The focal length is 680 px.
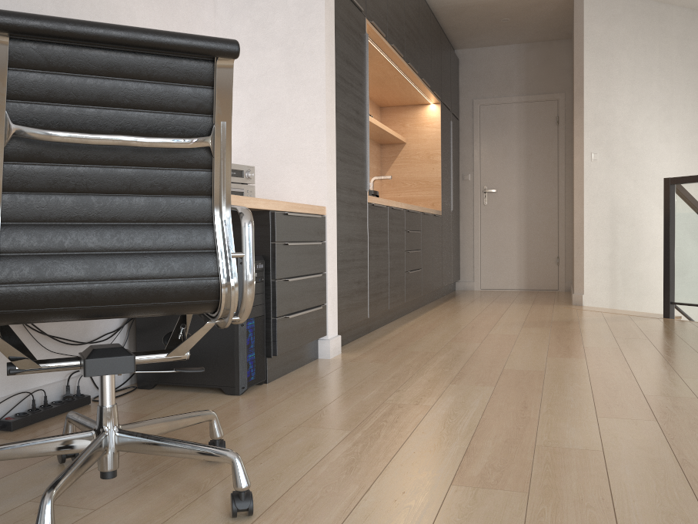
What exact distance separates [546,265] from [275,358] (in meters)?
5.21

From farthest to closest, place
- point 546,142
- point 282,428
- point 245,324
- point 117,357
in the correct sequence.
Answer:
point 546,142 → point 245,324 → point 282,428 → point 117,357

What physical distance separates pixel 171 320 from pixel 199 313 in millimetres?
1187

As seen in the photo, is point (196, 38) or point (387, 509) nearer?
point (196, 38)

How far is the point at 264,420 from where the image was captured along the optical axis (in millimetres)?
2229

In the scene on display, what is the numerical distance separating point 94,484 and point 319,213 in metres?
1.85

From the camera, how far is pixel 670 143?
6304 mm

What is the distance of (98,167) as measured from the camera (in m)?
1.36

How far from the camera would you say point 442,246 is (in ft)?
21.6

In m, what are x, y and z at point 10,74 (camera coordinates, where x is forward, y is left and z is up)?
(1.23, 0.62, 0.34)

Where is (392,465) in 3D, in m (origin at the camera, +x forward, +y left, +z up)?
(1.78, -0.11, -0.53)

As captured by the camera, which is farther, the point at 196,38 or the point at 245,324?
the point at 245,324

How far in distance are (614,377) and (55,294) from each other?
7.58ft

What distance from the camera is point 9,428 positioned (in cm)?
211

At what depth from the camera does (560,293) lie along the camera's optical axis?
7.10m

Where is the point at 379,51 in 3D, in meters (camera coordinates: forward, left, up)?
(4.67, -0.21, 1.44)

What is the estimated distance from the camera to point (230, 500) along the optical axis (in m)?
1.45

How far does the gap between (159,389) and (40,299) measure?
145cm

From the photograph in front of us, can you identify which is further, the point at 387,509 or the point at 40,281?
the point at 387,509

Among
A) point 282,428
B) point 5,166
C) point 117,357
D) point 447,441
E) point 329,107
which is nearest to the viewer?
point 5,166

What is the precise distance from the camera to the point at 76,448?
4.94ft

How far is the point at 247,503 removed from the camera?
1.43 metres

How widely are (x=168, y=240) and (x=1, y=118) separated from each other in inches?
15.3
